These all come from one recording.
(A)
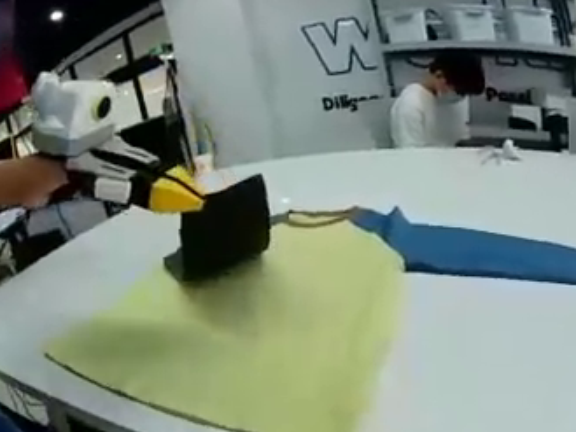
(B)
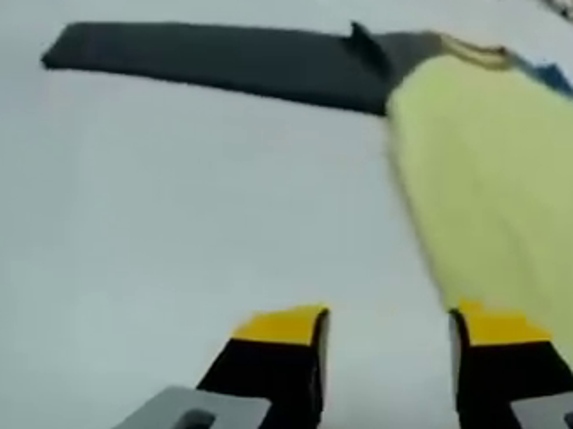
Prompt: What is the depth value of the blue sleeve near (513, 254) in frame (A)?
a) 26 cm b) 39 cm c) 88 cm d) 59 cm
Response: b

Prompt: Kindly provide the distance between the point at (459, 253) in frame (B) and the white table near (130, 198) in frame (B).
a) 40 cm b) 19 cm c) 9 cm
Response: b

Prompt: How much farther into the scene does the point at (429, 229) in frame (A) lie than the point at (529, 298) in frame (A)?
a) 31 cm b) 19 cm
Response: b

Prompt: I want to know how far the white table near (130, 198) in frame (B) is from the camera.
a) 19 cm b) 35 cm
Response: a

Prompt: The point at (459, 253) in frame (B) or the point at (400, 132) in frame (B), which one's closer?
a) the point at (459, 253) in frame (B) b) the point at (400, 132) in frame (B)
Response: a

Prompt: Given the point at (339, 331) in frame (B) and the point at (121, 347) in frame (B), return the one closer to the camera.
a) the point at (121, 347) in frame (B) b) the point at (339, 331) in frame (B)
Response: a

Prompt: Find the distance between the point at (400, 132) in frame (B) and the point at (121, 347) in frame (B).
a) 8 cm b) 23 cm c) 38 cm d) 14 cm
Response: b

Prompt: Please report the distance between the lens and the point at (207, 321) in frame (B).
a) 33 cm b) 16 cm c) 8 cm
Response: b

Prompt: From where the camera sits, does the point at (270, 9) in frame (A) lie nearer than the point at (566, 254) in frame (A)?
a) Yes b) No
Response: b

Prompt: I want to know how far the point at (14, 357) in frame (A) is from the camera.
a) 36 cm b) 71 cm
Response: a

